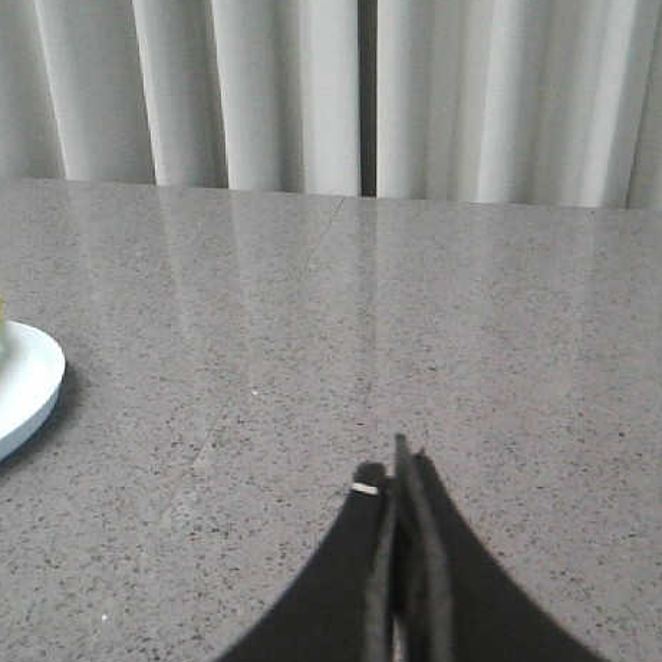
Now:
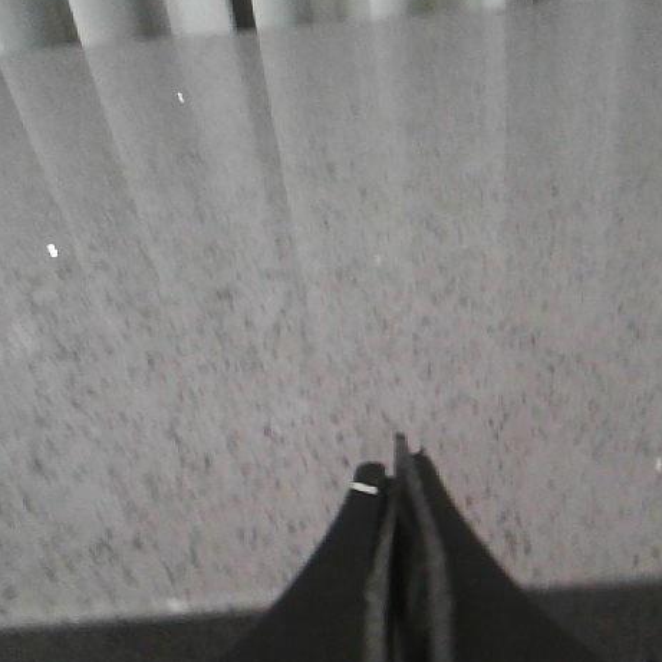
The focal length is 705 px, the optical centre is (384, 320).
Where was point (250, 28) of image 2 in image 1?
[371, 197]
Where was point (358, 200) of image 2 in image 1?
[457, 405]
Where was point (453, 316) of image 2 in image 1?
[528, 544]
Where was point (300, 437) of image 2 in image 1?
hidden
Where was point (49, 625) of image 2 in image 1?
out of view
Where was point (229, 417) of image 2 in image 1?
hidden
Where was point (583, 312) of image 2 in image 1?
[637, 560]
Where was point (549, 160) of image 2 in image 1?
[622, 389]
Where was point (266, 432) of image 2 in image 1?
hidden
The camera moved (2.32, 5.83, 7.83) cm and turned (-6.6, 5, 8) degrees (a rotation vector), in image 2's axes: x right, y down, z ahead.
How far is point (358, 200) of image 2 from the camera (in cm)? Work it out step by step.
Match in image 1: (457, 405)
Lens distortion: small
Without the rotation = (457, 405) rotated by (6.6, -5, -8) degrees = (400, 317)
Parallax in y = 317 - 200 = 117 px
Pixels from centre = 317 - 320 = -3 px
Depth = (focal length * move down - pixels from centre * move ahead) / parallax = (705 * 5.83 - (-3) * 7.83) / 117 = (4110.15 - (-23.49)) / 117 = 4133.64 / 117 = 35.3 cm
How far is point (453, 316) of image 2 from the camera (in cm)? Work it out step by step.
Match in image 1: (528, 544)
Lens distortion: small
Without the rotation = (528, 544) rotated by (6.6, -5, -8) degrees = (485, 438)
Parallax in y = 438 - 316 = 122 px
Pixels from centre = 438 - 320 = 118 px
Depth = (focal length * move down - pixels from centre * move ahead) / parallax = (705 * 5.83 - 118 * 7.83) / 122 = (4110.15 - 923.94) / 122 = 3186.21 / 122 = 26.1 cm
